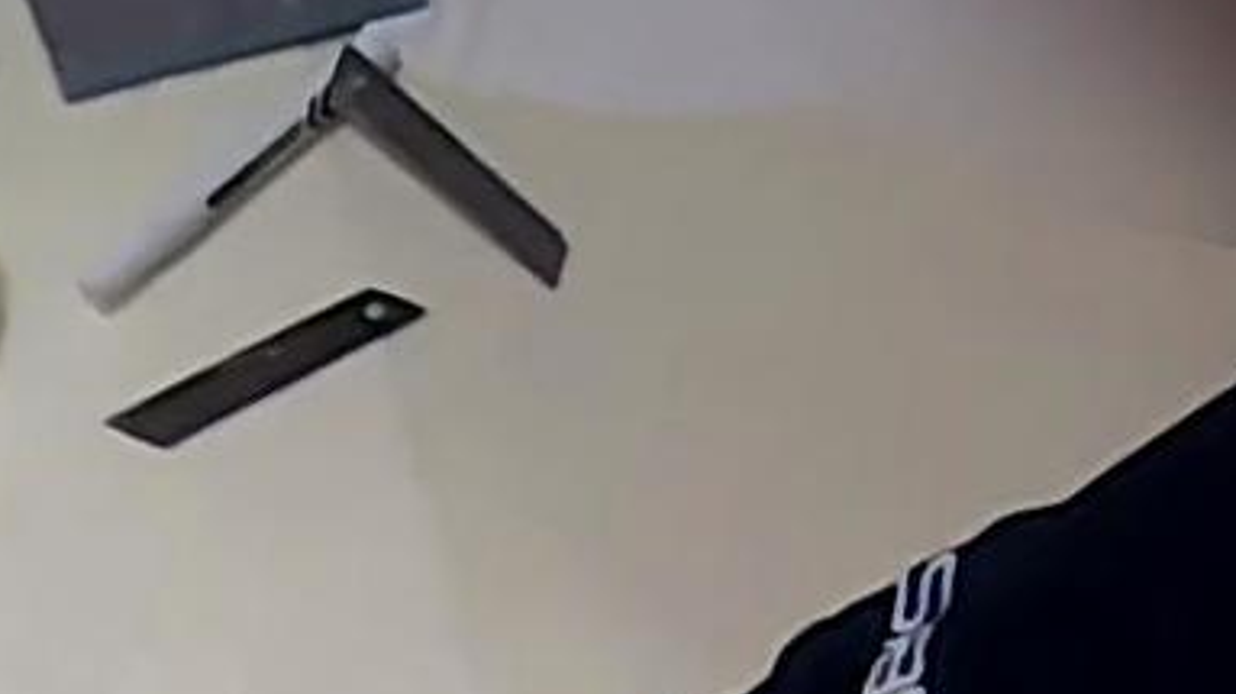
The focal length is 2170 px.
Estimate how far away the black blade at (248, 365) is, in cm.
60.5
